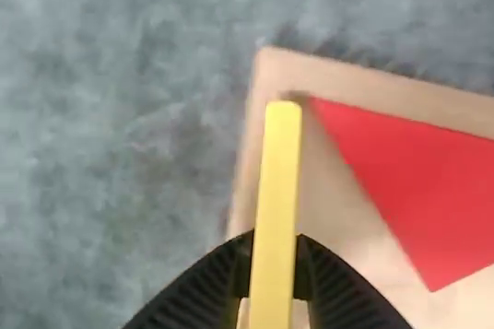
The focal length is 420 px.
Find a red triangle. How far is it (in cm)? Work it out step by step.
Position in the image: (464, 199)
Edge pixels: (422, 277), (457, 132)
Apparent span = sqrt((457 - 422)^2 + (277 - 132)^2) = 149 px
Physical span ≈ 4.4 cm
Distance from the camera = focal length * physical span / apparent span = 420 * 4.4 / 149 = 12.4 cm
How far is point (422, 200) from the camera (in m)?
0.116
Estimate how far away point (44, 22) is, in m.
0.118
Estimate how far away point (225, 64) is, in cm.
11.8
